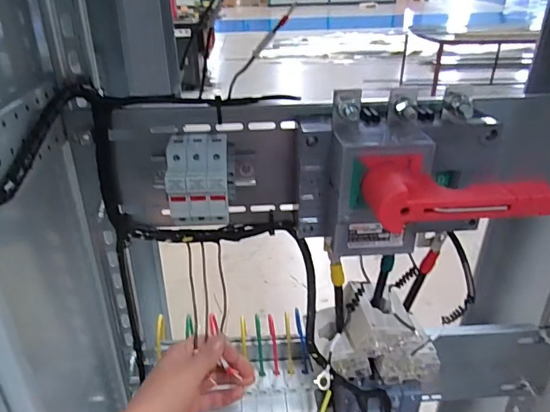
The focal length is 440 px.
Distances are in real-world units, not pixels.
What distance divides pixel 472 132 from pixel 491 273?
429mm

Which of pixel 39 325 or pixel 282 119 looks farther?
pixel 39 325

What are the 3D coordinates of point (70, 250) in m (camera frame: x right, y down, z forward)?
(-0.229, 0.050, 0.481)

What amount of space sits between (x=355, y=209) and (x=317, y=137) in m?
0.071

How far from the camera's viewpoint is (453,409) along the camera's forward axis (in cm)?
88.1

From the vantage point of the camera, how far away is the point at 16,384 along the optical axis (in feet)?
0.903

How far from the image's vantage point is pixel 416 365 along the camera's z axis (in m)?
0.498

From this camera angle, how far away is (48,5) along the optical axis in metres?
0.361

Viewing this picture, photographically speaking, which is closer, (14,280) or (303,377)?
(14,280)

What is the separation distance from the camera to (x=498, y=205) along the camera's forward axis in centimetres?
33.0

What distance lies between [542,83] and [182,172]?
1.657ft

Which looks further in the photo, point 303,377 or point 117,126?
point 303,377

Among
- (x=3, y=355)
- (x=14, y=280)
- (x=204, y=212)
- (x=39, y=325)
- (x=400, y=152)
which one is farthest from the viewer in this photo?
(x=39, y=325)

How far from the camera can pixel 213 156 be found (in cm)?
38.8

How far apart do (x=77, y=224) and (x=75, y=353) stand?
17.9 centimetres

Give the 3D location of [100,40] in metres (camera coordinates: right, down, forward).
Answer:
(-0.210, -0.199, 0.518)

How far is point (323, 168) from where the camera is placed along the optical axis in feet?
1.319

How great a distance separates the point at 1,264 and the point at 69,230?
2.84 inches

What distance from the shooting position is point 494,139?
398 millimetres

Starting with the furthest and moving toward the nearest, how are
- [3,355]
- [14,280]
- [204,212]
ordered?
1. [14,280]
2. [204,212]
3. [3,355]

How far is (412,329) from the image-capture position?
1.566 feet

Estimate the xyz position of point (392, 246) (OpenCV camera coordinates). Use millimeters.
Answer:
(107, 37, 403)
